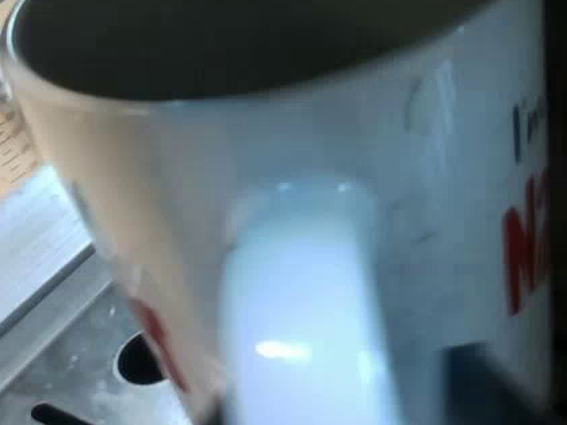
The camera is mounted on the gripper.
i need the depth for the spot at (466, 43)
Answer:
Roughly 103 millimeters from the viewpoint.
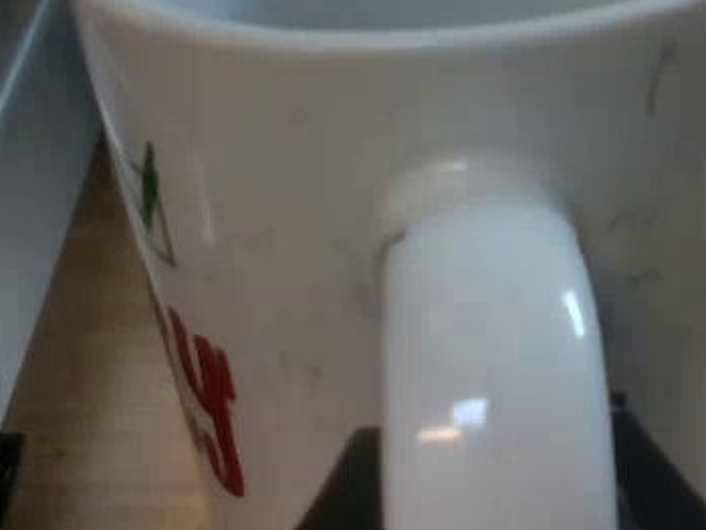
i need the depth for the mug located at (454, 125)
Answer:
Roughly 105 millimeters from the viewpoint.
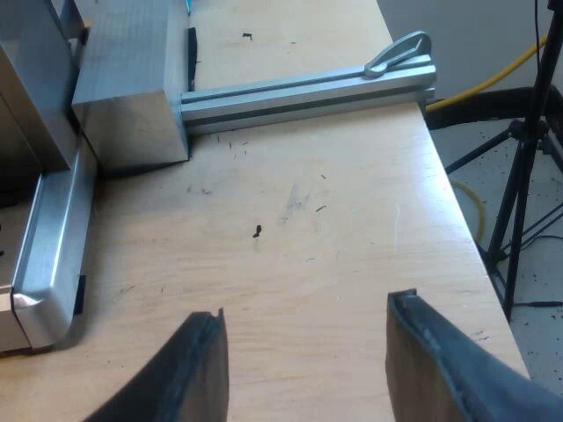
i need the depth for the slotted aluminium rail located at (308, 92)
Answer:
Roughly 496 millimeters from the viewpoint.
